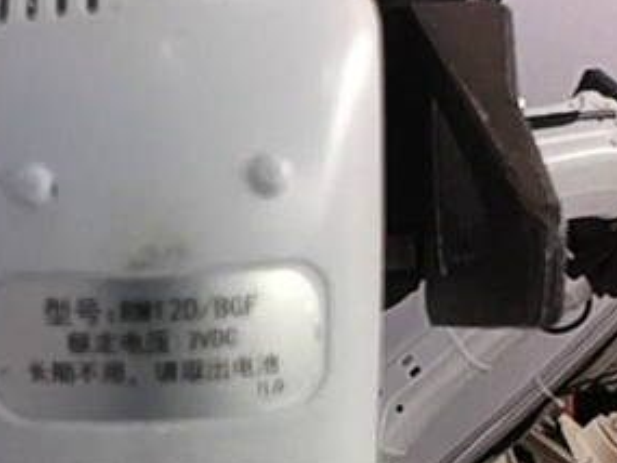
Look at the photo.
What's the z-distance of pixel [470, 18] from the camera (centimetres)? 14.1 cm
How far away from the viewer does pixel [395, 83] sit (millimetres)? 158 mm
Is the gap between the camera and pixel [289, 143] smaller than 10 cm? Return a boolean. True
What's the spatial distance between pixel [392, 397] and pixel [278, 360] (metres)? 0.438 m
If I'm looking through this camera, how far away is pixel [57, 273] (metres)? 0.058 m
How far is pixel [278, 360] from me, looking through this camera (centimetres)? 6.3 cm
